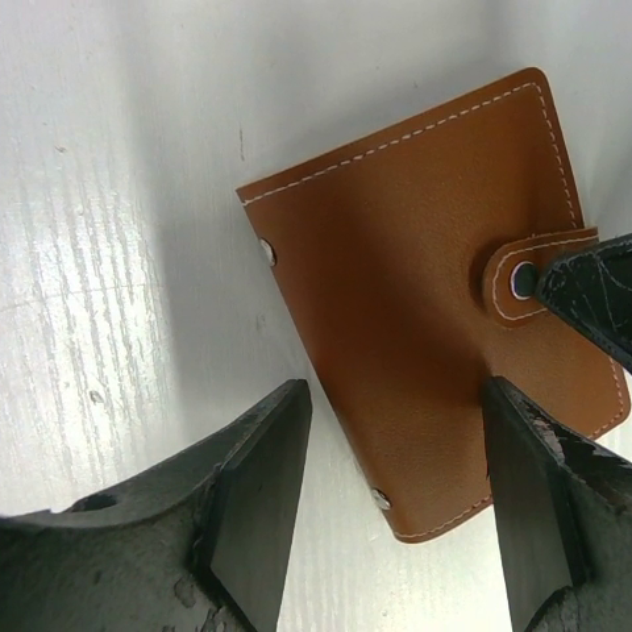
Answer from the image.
fingertip-to-brown card holder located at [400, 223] lateral offset:
Right: 2 millimeters.
jaw tips to the brown card holder forward along the approach axis:
22 millimeters.
